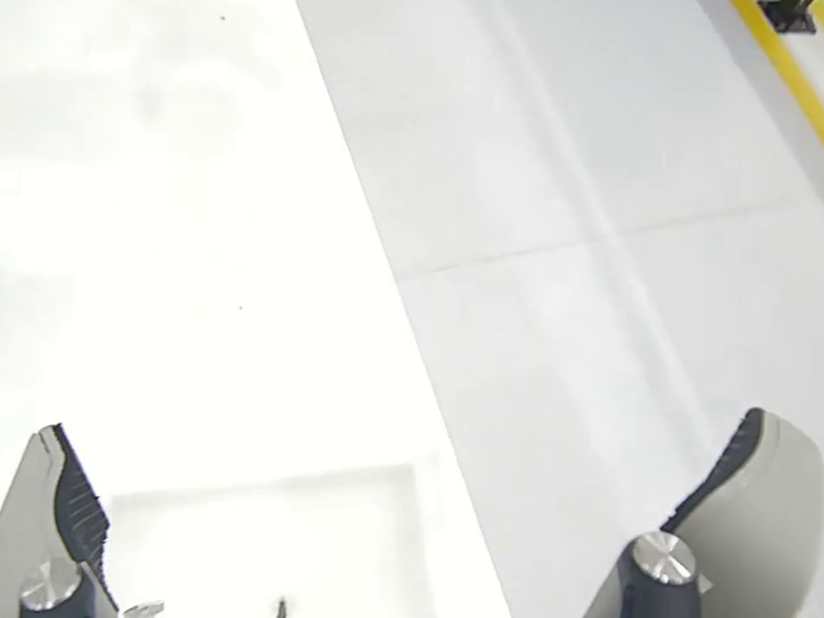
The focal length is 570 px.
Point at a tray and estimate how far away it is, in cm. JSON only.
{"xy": [351, 552], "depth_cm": 42.0}
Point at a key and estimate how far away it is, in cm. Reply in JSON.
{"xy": [149, 616], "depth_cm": 39.1}
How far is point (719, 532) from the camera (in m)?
0.084
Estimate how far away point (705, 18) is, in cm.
165.1
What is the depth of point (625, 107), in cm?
147.3
